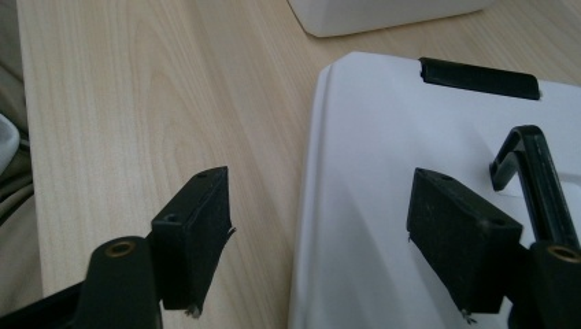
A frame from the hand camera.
Q: From this vantage point, how far off is the black latch? Use a full sentence.
A: The black latch sits 16.4 cm from the camera.
Q: Looking at this picture, how long is the black latch? Use a full sentence.
A: The actual length of the black latch is close to 6.6 cm.
Q: Compute the depth of the black handle in camera coordinates. Use a full sentence.
A: The depth of the black handle is 10.1 cm.
